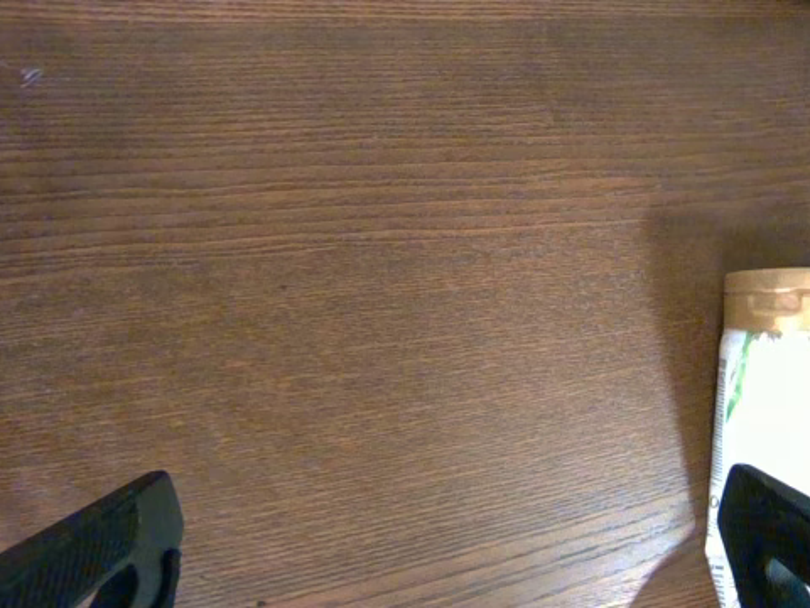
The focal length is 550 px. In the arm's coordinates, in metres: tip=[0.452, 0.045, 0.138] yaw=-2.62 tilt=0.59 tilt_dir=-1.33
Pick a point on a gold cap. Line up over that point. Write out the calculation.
Gold cap: pixel (780, 298)
Going straight down, the gripper lands at: (389, 417)
Gap right in the picture ≈ 0.165 m
Gap up in the picture ≈ 0.053 m
Picture right, in the arm's axes = (cos(yaw), sin(yaw)) = (cos(-2.62), sin(-2.62)) = (-0.867, -0.498)
Picture up, in the arm's axes = (-sin(yaw), cos(yaw)) = (0.498, -0.867)
Move = gap right * picture right + gap up * picture up = 0.165 * (-0.867, -0.498) + 0.053 * (0.498, -0.867) = (-0.117, -0.128) m
Goal = tip + move = (0.452, 0.045) + (-0.117, -0.128) = (0.335, -0.083) m
Length of the move = sqrt((-0.117)^2 + (-0.128)^2) = 0.173 m
Already lined up (within 0.02 m)? 0.173 >= 0.02, so no
